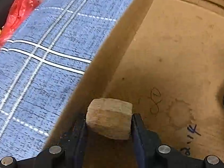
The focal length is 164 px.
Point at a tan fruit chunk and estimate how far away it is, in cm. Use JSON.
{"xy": [109, 118], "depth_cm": 10.4}
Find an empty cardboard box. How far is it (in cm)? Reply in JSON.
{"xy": [134, 10], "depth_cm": 17.0}
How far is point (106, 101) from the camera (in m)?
0.11
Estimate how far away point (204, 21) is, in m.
0.19
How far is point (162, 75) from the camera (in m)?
0.15
